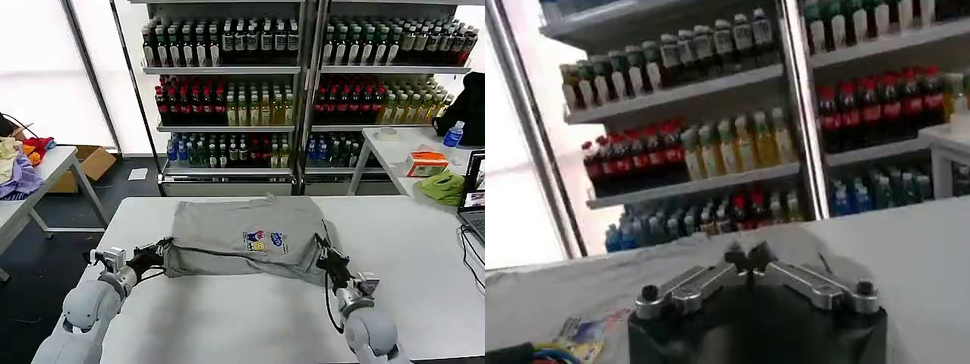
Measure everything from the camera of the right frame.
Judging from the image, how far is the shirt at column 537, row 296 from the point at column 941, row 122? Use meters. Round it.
1.28 metres
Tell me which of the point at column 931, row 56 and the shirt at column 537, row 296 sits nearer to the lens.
The shirt at column 537, row 296
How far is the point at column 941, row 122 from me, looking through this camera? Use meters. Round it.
1.13 metres
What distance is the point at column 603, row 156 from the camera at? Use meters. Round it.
1.36 metres
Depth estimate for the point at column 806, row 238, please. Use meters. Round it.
0.44 metres
